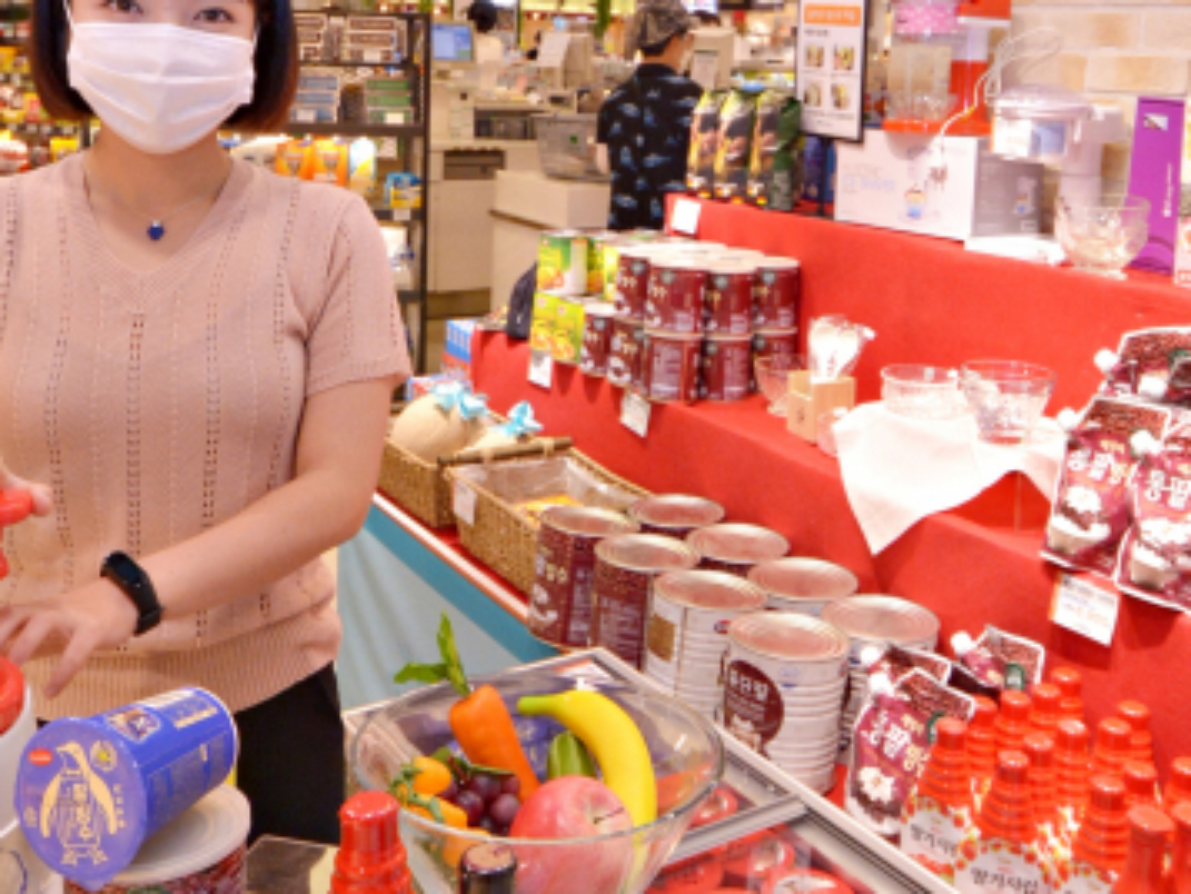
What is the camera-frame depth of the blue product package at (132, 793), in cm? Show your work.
Edges: (33, 850), (211, 692)
Actual size across the line of sight ≈ 15.3 cm
Size in pixels = sqrt((211 - 33)^2 + (850 - 692)^2) = 238 px
Focal length ≈ 1440 px
Distance = focal length * actual size / size in pixels = 1440 * 15.3 / 238 = 92.6 cm
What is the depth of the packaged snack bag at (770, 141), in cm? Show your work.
Edges: (783, 89), (770, 208)
Actual size across the line of sight ≈ 27.6 cm
Size in pixels = sqrt((783 - 770)^2 + (208 - 89)^2) = 120 px
Distance = focal length * actual size / size in pixels = 1440 * 27.6 / 120 = 331.2 cm
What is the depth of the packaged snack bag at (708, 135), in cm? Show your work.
Edges: (710, 90), (699, 194)
Actual size across the line of sight ≈ 25.9 cm
Size in pixels = sqrt((710 - 699)^2 + (194 - 90)^2) = 105 px
Distance = focal length * actual size / size in pixels = 1440 * 25.9 / 105 = 355.2 cm
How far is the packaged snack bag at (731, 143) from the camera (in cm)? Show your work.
Edges: (739, 87), (728, 200)
Actual size across the line of sight ≈ 27.2 cm
Size in pixels = sqrt((739 - 728)^2 + (200 - 87)^2) = 114 px
Distance = focal length * actual size / size in pixels = 1440 * 27.2 / 114 = 343.6 cm
